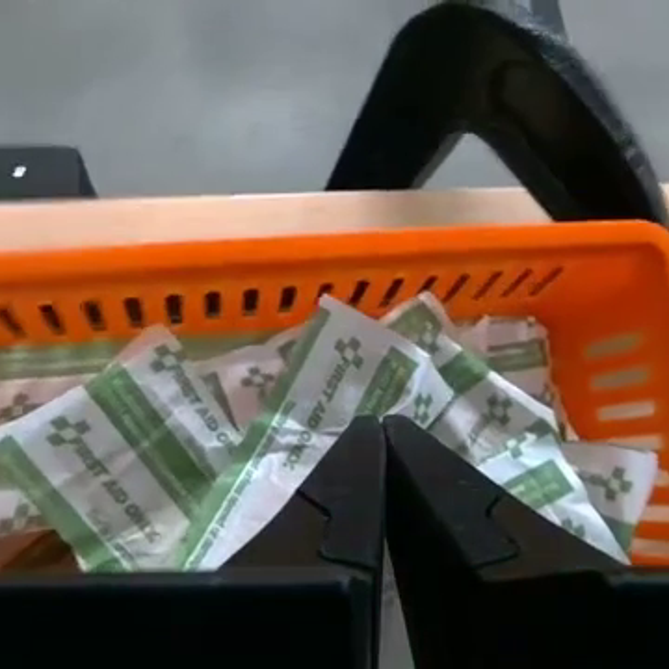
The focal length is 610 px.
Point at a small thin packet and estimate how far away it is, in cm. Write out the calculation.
Position in the image: (116, 456)
Endpoints: (47, 520), (216, 405)
Size in the image = √((216 − 47)² + (520 − 405)²) = 204 px
Real size ≈ 3.3 cm
Distance = focal length × real size / size in the image = 610 × 3.3 / 204 = 9.9 cm
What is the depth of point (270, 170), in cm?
106.3
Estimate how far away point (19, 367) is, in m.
0.107
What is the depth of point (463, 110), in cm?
15.2
